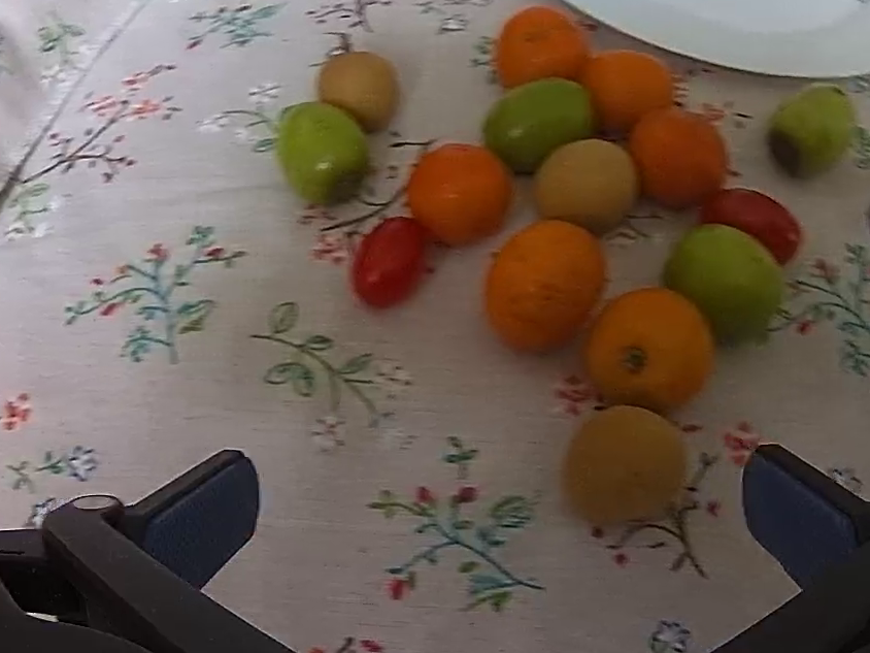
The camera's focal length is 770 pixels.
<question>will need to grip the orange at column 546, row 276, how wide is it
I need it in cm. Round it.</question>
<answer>Roughly 3 cm</answer>
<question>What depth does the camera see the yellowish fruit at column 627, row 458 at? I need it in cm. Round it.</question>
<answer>Roughly 17 cm</answer>
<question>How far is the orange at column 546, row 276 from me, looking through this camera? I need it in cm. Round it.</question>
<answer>Roughly 19 cm</answer>
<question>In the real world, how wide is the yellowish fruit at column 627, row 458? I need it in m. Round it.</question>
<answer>Roughly 0.03 m</answer>
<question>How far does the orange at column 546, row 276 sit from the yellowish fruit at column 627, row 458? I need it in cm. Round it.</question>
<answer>Roughly 5 cm</answer>
